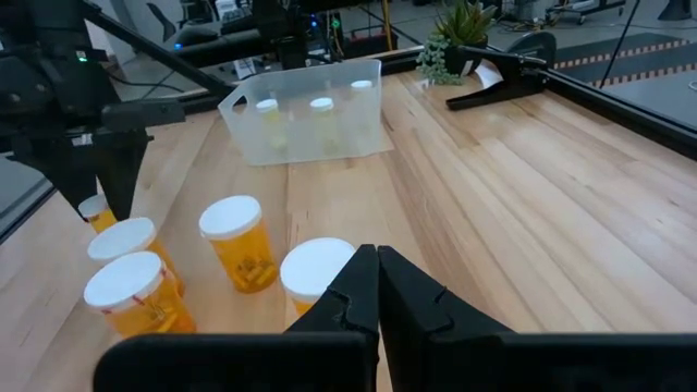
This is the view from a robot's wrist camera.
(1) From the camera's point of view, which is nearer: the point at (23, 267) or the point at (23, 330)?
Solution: point at (23, 330)
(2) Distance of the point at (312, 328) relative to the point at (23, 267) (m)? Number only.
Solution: 0.436
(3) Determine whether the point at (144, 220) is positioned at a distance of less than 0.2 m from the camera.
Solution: no
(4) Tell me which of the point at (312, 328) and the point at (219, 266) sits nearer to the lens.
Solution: point at (312, 328)
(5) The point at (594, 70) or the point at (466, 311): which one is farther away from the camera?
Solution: point at (594, 70)
